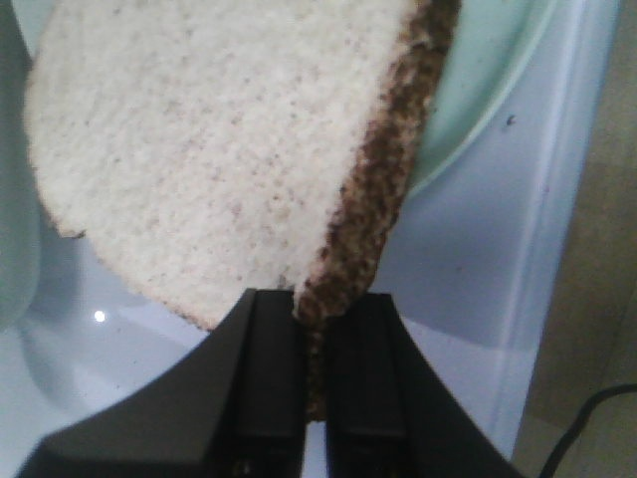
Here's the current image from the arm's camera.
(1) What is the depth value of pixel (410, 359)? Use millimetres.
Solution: 89 mm
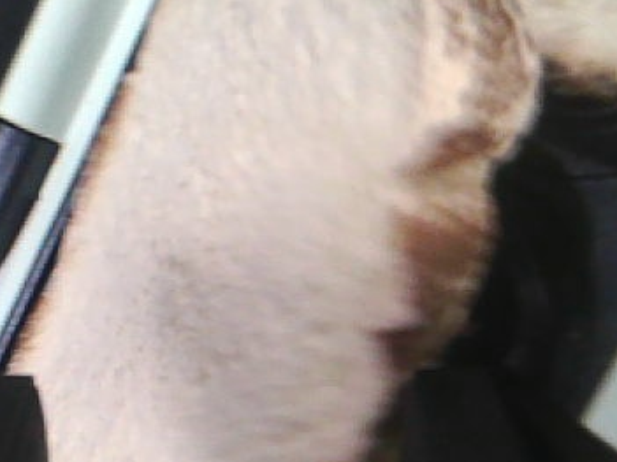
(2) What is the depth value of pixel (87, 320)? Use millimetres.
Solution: 182 mm
